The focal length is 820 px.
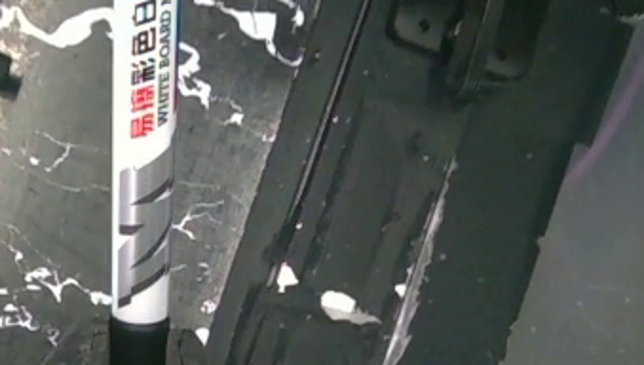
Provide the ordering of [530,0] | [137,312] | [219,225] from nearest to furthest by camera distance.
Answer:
[137,312] → [219,225] → [530,0]

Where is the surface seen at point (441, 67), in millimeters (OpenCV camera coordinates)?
(55, -55, 421)

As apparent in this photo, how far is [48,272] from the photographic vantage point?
364 millimetres

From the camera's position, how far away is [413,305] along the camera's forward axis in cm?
40.9

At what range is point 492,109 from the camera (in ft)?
1.399

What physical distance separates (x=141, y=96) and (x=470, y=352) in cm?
31.8

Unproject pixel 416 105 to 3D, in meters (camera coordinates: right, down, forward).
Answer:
(0.043, -0.036, 0.418)

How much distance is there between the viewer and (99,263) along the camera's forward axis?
0.370 meters

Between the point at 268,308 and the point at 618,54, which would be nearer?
the point at 268,308

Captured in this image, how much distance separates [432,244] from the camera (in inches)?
16.28

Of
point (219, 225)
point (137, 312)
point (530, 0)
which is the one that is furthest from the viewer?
point (530, 0)

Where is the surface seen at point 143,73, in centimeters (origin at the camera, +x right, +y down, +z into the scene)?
(-2.8, -1.7, 12.7)

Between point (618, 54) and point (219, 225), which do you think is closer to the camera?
point (219, 225)

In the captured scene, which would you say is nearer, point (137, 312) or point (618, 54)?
point (137, 312)

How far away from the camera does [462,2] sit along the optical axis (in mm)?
423

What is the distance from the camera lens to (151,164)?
0.430ft

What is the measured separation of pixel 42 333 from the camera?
1.185 feet

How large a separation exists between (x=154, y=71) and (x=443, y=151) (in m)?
0.303

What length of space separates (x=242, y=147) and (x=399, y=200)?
0.081 metres

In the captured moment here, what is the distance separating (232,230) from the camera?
389 mm

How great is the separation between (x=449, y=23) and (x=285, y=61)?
0.267ft

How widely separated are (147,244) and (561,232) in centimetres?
33.0

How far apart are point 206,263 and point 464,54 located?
15.6 centimetres
